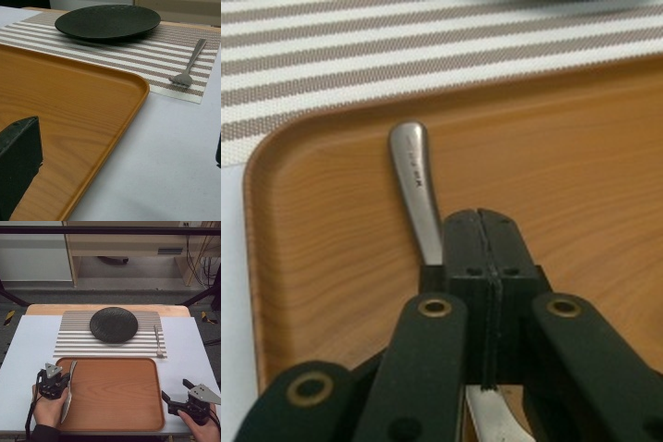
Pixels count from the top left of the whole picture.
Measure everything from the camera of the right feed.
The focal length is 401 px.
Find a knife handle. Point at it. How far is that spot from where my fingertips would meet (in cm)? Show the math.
Where the fingertips would meet: pixel (469, 246), depth ≈ 11.4 cm
Knife handle: pixel (413, 170), depth ≈ 16.1 cm
Ahead = object depth - fingertip depth = 16.1 - 11.4 = 4.7 cm
Right of the fingertips ≈ -1.9 cm
Down from the fingertips ≈ -2.7 cm
Total distance = sqrt(ahead^2 + right^2 + down^2) = sqrt(4.7^2 + (-1.9)^2 + (-2.7)^2) = 5.7 cm
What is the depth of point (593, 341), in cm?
6.2
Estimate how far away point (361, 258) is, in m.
0.148
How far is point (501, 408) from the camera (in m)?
0.100
